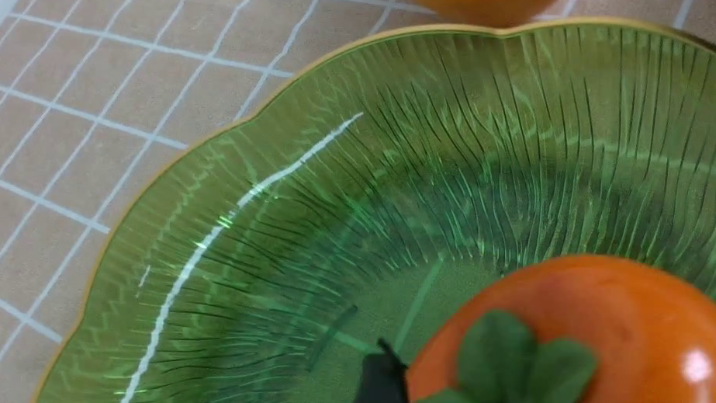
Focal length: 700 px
The persimmon at (610, 374) and the point at (392, 331) are 0.12 meters apart.
Seen from the camera, the persimmon at (610, 374) lies at a depth of 0.12 meters.
The distance between the lens and the point at (552, 28) is 0.21 meters.
From the viewpoint of this photo, the point at (8, 323) is 0.31 meters away.
From the lens, the point at (471, 39) is about 0.22 meters away.
